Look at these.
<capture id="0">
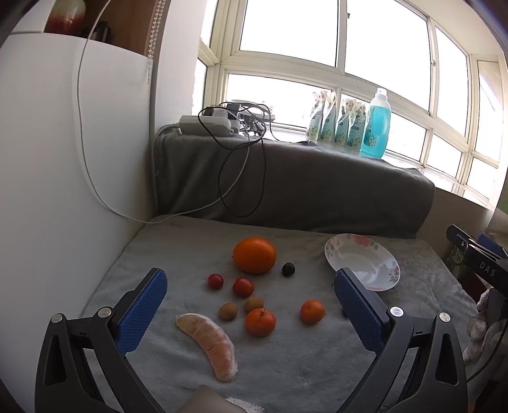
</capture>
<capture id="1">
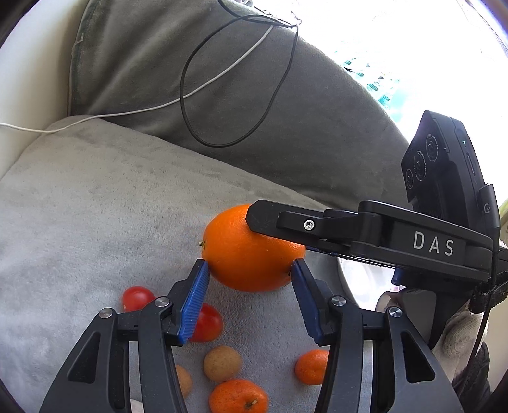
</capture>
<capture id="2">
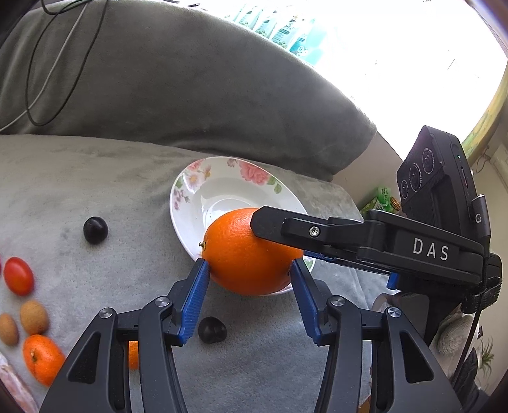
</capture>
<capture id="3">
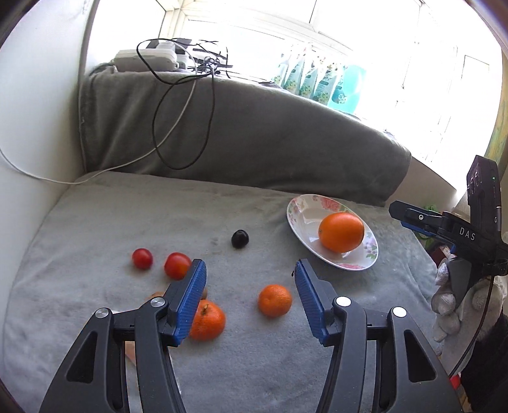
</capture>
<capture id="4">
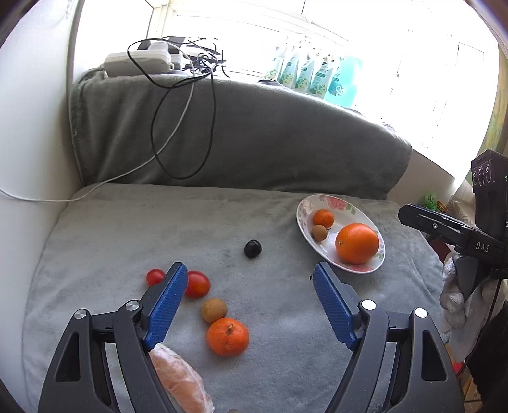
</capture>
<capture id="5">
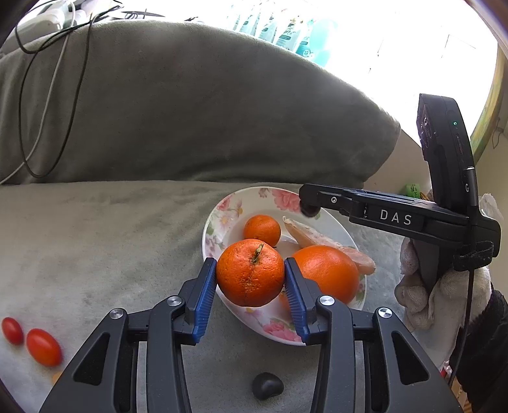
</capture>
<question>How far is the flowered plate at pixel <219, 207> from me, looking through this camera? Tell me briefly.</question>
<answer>It's about 19.1cm away.</answer>
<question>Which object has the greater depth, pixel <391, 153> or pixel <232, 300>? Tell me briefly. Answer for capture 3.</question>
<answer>Pixel <391, 153>, I'd say.</answer>
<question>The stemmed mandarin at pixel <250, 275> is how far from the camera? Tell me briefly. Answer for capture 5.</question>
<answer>It's 9.6cm away.</answer>
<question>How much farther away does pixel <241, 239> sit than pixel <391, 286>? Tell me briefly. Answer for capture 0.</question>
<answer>Pixel <241, 239> is farther by 14.3cm.</answer>
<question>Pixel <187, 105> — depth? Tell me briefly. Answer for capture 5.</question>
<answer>Pixel <187, 105> sits about 19.9cm away.</answer>
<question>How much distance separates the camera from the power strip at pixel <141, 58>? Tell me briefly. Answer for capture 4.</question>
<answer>About 21.9cm.</answer>
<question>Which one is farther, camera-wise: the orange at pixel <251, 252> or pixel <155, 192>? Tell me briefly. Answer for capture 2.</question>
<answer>Pixel <155, 192> is further away.</answer>
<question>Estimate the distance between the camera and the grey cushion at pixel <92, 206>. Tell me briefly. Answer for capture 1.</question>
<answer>I'd estimate 13.2cm.</answer>
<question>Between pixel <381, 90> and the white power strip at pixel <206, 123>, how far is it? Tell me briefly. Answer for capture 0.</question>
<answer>I get 77.4cm.</answer>
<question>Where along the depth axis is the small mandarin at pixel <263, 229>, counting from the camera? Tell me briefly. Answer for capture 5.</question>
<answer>Somewhere near 18.6cm.</answer>
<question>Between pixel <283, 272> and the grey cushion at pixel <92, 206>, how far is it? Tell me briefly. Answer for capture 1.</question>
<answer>16.5cm or so.</answer>
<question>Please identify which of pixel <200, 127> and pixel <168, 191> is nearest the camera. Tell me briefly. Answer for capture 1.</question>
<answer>Pixel <168, 191> sits closer.</answer>
